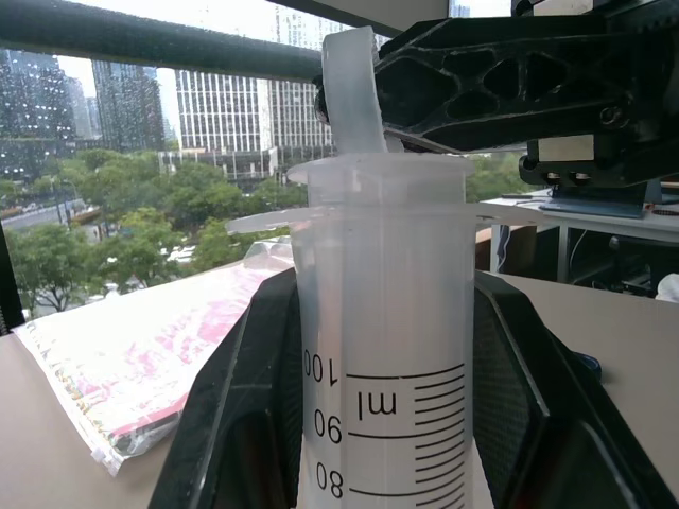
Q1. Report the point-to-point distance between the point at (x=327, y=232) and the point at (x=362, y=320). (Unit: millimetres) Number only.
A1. 17

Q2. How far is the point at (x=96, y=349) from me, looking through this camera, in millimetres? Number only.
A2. 352

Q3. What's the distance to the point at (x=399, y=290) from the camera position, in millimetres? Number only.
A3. 72

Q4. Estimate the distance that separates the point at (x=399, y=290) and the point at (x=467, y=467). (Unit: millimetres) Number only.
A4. 40

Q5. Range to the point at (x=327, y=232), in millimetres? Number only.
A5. 75

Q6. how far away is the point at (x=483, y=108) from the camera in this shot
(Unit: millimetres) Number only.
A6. 85

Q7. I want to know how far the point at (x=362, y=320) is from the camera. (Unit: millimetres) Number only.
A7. 72

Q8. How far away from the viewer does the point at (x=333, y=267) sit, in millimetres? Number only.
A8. 74

